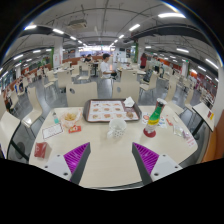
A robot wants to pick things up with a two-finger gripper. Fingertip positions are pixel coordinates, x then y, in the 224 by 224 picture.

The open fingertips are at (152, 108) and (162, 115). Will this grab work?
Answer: Yes

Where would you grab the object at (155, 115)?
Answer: [[153, 109], [161, 114]]

